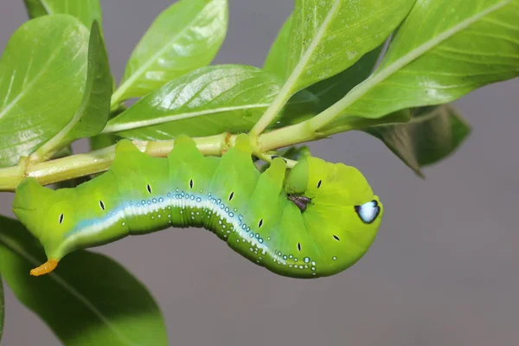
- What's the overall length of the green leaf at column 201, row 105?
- 3.7 cm
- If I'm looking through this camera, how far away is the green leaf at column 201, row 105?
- 12.8 cm
